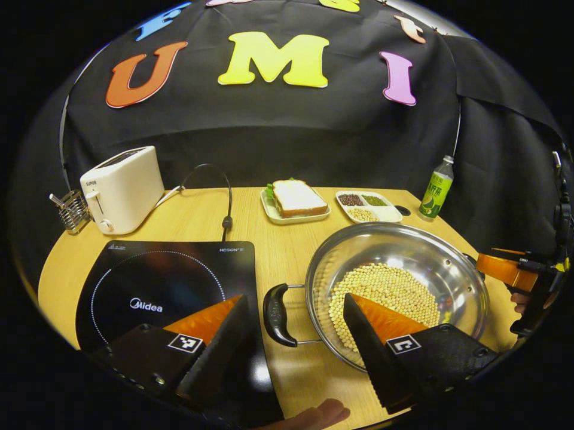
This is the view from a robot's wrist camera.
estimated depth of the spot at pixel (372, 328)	3.5 inches.
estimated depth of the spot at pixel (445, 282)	8.0 inches.
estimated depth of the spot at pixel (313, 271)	7.3 inches.
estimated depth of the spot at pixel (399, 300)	7.8 inches.
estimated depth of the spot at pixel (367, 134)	21.2 inches.
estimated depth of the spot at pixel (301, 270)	10.6 inches.
